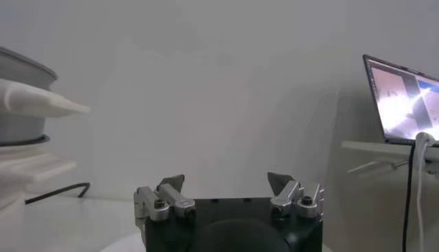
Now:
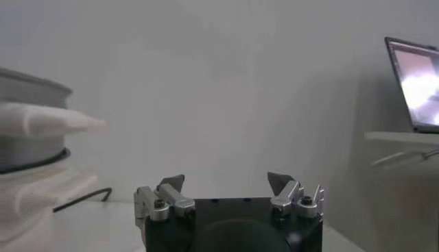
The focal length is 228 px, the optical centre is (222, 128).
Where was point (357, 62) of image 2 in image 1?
[337, 76]
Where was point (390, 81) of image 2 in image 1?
[366, 95]
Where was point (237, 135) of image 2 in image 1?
[221, 138]
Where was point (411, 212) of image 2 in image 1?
[382, 221]
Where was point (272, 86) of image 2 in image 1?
[257, 93]
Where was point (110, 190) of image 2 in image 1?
[88, 185]
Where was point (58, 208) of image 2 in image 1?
[30, 200]
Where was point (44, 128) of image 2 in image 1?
[26, 105]
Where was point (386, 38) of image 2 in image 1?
[364, 56]
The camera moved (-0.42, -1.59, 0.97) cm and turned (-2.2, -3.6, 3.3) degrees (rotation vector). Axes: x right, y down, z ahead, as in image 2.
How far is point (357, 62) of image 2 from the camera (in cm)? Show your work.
In image 1: (337, 76)
Lens distortion: small
Without the rotation = (337, 76) rotated by (2.2, 3.6, -3.3) degrees = (353, 57)
Disparity in y = 57 - 62 = -5 px, too small to triangulate
Depth by eye: about 66.1 cm
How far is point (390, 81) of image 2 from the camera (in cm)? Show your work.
In image 1: (366, 95)
Lens distortion: small
Without the rotation = (366, 95) rotated by (2.2, 3.6, -3.3) degrees = (385, 75)
Disparity in y = 75 - 81 = -6 px, too small to triangulate
Depth by eye: about 68.7 cm
